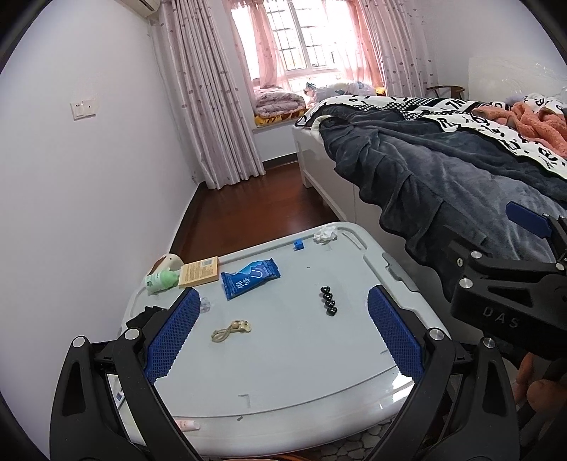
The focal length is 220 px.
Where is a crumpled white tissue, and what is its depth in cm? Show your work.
Location: (324, 233)
Endpoints: (313, 239), (336, 230)
Size in pixels = sqrt((336 - 313)^2 + (239 - 230)^2) = 25 px
True size: about 5.7 cm
Distance = focal length * true size / size in pixels = 220 * 5.7 / 25 = 50.2 cm
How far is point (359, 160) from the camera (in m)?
0.551
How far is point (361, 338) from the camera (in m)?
0.298
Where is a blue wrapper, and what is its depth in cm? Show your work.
Location: (251, 277)
Endpoints: (222, 287), (278, 268)
Size in pixels = sqrt((278 - 222)^2 + (287 - 268)^2) = 59 px
True size: about 12.4 cm
Distance = focal length * true size / size in pixels = 220 * 12.4 / 59 = 46.2 cm
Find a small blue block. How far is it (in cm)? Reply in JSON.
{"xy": [298, 244], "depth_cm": 50.0}
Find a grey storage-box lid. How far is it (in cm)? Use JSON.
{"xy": [302, 354], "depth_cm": 30.3}
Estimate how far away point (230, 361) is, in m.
0.313
